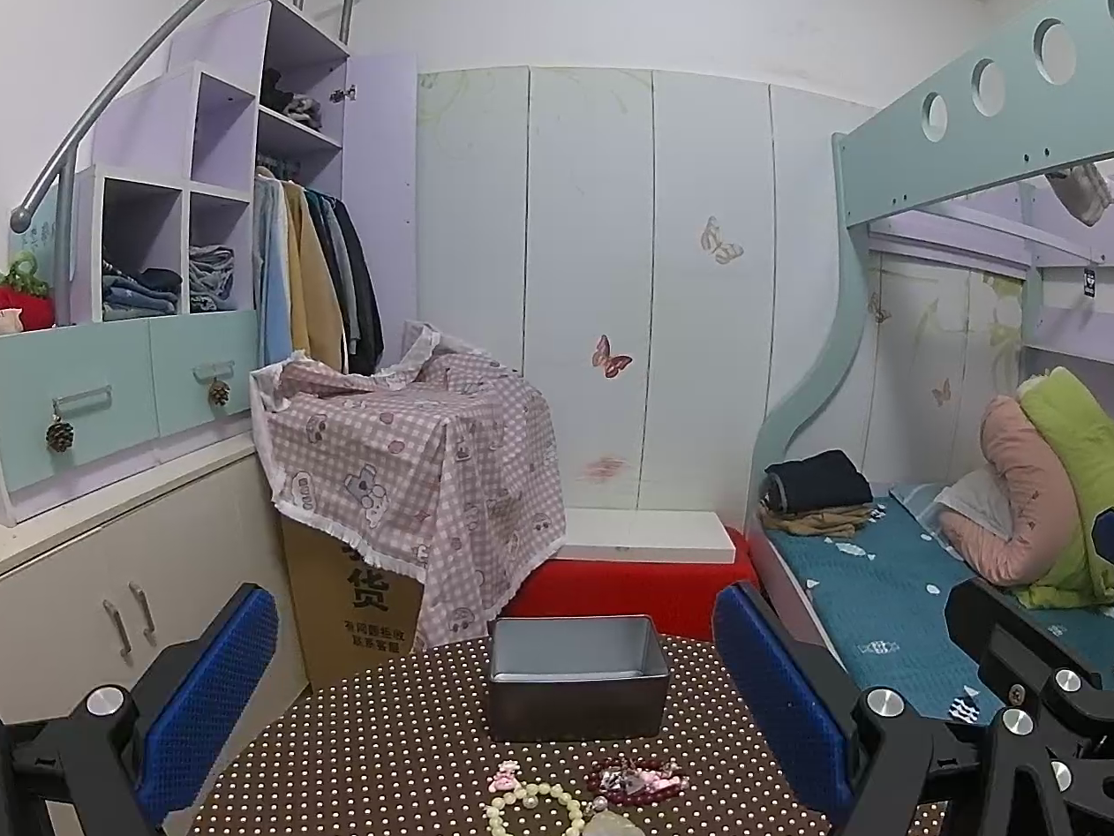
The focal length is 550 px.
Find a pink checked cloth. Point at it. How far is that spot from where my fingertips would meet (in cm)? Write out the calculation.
Where the fingertips would meet: at (499, 578), depth ≈ 13.1 cm
Pink checked cloth: at (410, 454), depth ≈ 105.2 cm
Forward = object depth - fingertip depth = 105.2 - 13.1 = 92.1 cm
Right of the fingertips ≈ -17.5 cm
Down from the fingertips ≈ -0.1 cm
Distance = √(forward² + right² + down²) = √(92.1² + (-17.5)² + (-0.1)²) = 93.7 cm
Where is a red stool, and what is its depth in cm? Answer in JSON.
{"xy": [630, 582], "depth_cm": 147.7}
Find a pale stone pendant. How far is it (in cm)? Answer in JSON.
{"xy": [614, 833], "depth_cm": 29.7}
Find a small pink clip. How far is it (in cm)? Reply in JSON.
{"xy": [504, 776], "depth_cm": 36.0}
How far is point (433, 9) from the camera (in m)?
1.53
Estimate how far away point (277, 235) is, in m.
1.24
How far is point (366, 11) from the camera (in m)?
1.56
